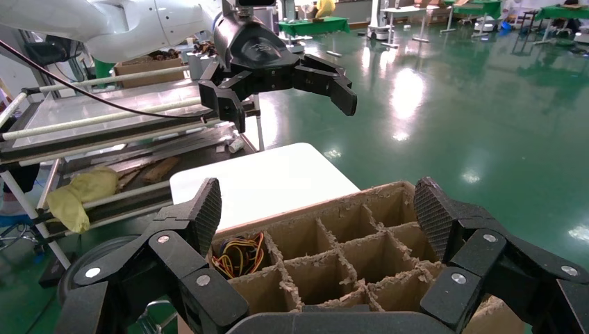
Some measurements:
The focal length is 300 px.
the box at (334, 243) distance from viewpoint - 1.6 ft
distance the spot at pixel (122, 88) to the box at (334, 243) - 6.0 ft
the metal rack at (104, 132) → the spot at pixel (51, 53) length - 4.0 ft
